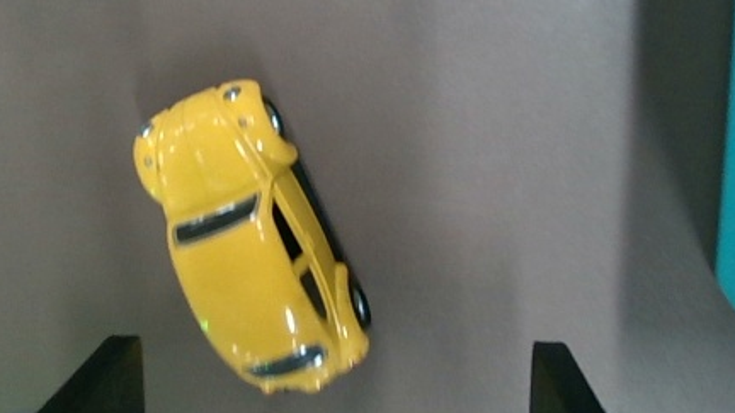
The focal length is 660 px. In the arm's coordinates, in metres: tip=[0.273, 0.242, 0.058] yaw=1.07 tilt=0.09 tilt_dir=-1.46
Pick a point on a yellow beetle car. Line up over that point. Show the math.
Yellow beetle car: pixel (274, 293)
Where the gripper would land: (362, 286)
Offset right in the picture ≈ -0.022 m
Offset up in the picture ≈ 0.009 m
Picture right, in the arm's axes = (cos(yaw), sin(yaw)) = (cos(1.07), sin(1.07)) = (0.480, 0.877)
Picture up, in the arm's axes = (-sin(yaw), cos(yaw)) = (-0.877, 0.480)
Move = offset right × picture right + offset up × picture up = -0.022 × (0.480, 0.877) + 0.009 × (-0.877, 0.480) = (-0.018, -0.015) m
Target = tip + move = (0.273, 0.242) + (-0.018, -0.015) = (0.255, 0.227) m
Distance to move = √((-0.018)² + (-0.015)²) = 0.023 m
Lined up to begin with (within 0.02 m)? 0.023 ≥ 0.02, so no
